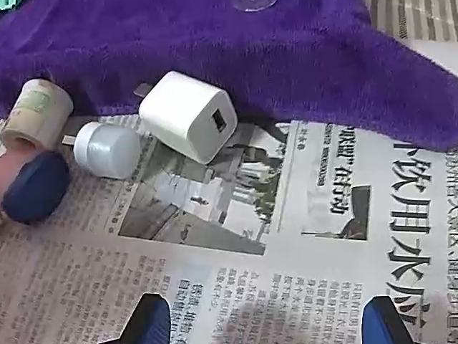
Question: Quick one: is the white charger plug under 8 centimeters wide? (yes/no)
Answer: yes

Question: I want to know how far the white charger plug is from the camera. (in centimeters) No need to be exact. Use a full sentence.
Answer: The white charger plug appears at a camera distance of 17 centimeters.

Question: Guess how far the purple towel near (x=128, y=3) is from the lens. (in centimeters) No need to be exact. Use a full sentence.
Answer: The camera sees the purple towel near (x=128, y=3) at a depth of 26 centimeters.

